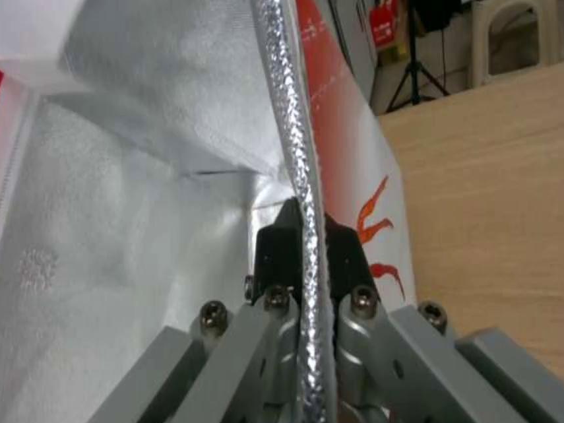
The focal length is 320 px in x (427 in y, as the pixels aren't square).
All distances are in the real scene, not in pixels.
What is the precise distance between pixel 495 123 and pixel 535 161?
3.84 inches

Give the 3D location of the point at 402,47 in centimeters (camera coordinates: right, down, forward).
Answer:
(85.3, -87.8, 228.2)

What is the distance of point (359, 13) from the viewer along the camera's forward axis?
2.067 meters

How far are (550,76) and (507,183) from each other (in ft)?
0.674

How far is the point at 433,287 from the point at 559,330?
12.5 cm

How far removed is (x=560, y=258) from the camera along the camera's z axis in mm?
366

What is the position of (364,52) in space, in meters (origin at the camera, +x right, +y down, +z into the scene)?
(0.537, -0.781, 2.097)

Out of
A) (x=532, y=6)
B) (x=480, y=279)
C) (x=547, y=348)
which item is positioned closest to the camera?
(x=547, y=348)

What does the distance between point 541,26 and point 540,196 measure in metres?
1.363

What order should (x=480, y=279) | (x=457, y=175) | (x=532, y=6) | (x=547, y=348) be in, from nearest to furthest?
(x=547, y=348)
(x=480, y=279)
(x=457, y=175)
(x=532, y=6)

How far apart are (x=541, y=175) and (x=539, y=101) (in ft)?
0.449

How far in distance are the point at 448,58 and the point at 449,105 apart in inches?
70.45

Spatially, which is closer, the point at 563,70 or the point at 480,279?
the point at 480,279

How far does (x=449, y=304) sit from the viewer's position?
1.296 feet

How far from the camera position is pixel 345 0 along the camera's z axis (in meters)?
1.844

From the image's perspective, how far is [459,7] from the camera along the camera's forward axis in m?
2.348

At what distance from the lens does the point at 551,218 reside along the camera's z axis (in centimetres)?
39.7

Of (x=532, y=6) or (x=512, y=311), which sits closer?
(x=512, y=311)

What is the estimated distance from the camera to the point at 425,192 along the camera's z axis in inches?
20.51

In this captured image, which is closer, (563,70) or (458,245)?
(458,245)

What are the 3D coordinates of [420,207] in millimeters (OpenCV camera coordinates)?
(217, -4, 507)

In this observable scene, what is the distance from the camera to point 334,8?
5.474ft

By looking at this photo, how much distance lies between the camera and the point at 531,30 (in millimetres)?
1619
